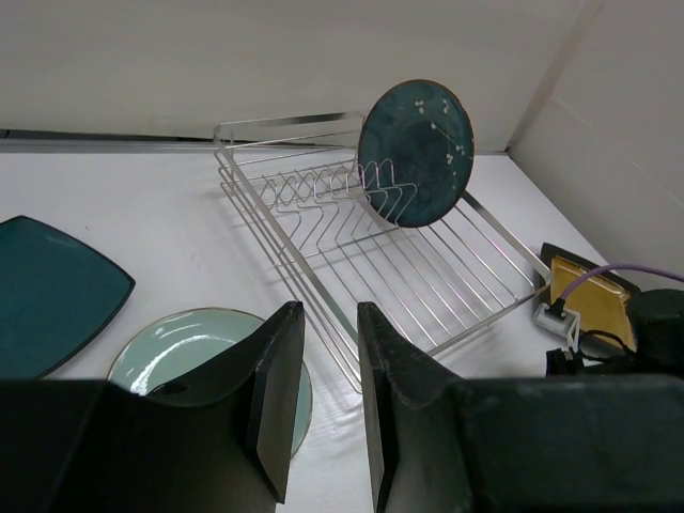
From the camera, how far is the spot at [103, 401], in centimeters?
Maybe 3.5 cm.

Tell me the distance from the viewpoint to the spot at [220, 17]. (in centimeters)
I'd say 57.5 cm.

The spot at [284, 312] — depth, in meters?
Somewhere near 0.129 m.

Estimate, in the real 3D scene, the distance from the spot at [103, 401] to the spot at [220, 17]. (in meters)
approx 0.662 m

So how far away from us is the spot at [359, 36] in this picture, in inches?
About 26.5 in.

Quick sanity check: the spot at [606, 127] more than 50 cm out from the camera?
yes

